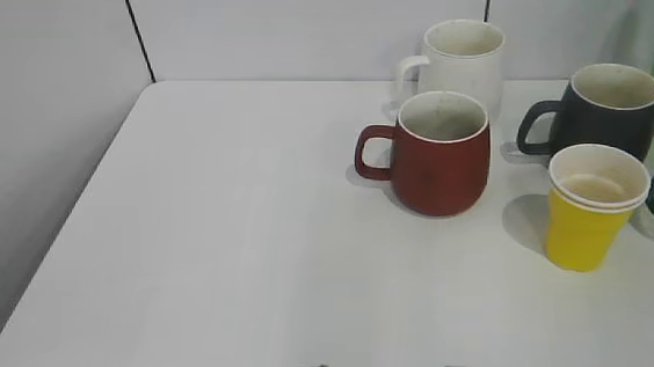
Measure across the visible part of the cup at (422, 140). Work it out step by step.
Physical size ≈ 10.6 cm
Edge pixels: (422, 94), (422, 213)
Apparent size = 213 - 94 = 119 px
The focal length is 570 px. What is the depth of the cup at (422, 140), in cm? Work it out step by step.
Depth = focal length × physical size / apparent size = 570 × 10.6 / 119 = 50.8 cm
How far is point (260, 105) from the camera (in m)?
0.647
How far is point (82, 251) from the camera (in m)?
0.486
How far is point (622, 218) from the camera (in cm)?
41.8
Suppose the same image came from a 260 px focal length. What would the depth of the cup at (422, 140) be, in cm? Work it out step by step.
Depth = focal length × physical size / apparent size = 260 × 10.6 / 119 = 23.2 cm
